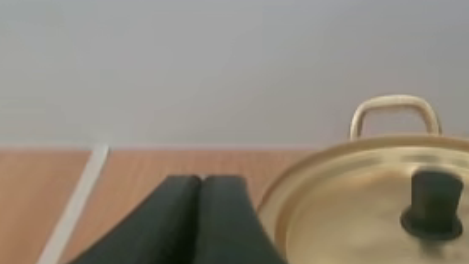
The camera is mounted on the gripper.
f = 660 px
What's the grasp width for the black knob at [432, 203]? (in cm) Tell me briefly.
The real width of the black knob at [432, 203] is roughly 2 cm.
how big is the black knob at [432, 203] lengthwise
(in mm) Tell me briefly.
The length of the black knob at [432, 203] is about 31 mm.
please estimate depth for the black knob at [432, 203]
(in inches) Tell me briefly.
The black knob at [432, 203] is at a depth of 11 in.
